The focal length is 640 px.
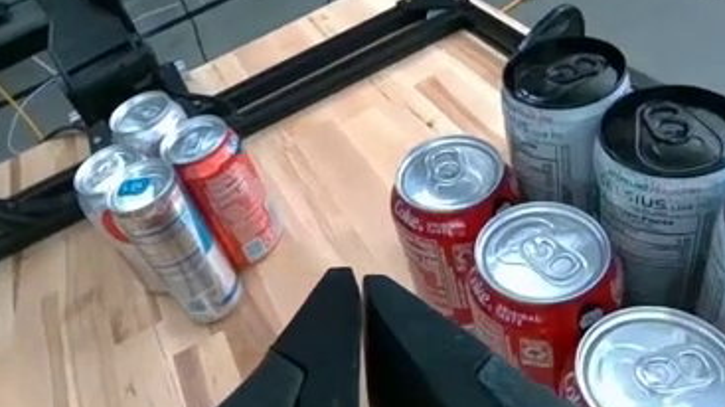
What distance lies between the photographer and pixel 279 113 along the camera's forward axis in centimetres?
67.8

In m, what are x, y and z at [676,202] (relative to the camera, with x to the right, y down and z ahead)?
(0.119, -0.001, 0.253)

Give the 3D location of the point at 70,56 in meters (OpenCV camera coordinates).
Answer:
(-0.260, -0.131, 0.547)

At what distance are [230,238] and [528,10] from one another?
206.7cm

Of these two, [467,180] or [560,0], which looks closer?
[467,180]

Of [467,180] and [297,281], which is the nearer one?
[467,180]

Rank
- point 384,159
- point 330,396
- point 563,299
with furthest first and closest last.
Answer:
point 384,159 → point 563,299 → point 330,396

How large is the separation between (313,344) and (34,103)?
2915mm

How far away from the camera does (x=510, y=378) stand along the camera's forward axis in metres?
0.070

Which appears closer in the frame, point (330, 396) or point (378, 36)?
point (330, 396)

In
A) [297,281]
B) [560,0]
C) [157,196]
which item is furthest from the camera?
[560,0]

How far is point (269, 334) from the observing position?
0.487 metres

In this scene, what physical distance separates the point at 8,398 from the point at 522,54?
469mm

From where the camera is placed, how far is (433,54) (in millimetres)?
698

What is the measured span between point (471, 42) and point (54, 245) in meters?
0.485

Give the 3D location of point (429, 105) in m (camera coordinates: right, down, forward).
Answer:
(0.065, -0.097, 0.639)

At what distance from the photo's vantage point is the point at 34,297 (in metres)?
0.577

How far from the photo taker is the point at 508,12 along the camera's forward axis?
7.653ft

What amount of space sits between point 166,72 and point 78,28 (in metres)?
0.157

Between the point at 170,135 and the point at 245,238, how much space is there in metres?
0.101

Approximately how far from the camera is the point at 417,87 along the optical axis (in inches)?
26.17

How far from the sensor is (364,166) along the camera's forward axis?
1.961ft

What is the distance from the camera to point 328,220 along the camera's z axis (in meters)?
0.560
